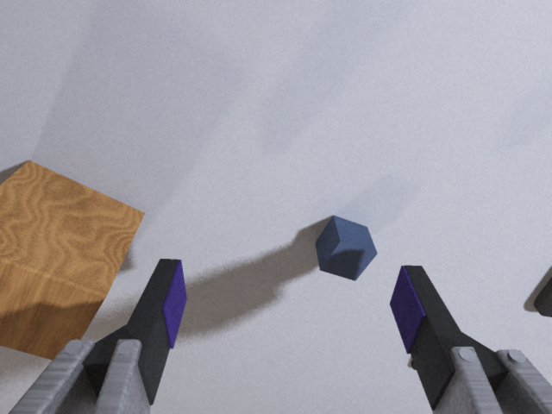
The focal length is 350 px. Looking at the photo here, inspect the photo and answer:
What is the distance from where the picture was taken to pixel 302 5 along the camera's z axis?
4.83 inches

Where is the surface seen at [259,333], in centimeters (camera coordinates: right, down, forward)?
(-1.1, 8.3, 23.1)

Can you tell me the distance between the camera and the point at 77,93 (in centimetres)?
13.8

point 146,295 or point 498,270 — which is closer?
point 146,295

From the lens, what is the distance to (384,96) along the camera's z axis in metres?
0.14

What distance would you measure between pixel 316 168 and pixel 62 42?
11.0 cm

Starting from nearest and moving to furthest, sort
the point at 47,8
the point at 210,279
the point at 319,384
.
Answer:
the point at 47,8 → the point at 210,279 → the point at 319,384

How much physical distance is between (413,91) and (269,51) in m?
0.06

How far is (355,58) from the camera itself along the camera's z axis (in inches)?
5.24

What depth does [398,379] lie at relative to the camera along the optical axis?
0.27m

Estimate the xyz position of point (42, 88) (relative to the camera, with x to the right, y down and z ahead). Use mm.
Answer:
(-91, -46, 136)

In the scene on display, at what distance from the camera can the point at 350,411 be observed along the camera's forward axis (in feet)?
0.98

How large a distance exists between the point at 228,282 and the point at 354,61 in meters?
0.13

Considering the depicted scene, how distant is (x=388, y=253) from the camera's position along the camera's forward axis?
0.19m

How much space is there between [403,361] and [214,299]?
0.487 ft

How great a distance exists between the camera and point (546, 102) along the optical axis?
145 mm

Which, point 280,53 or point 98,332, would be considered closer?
point 280,53
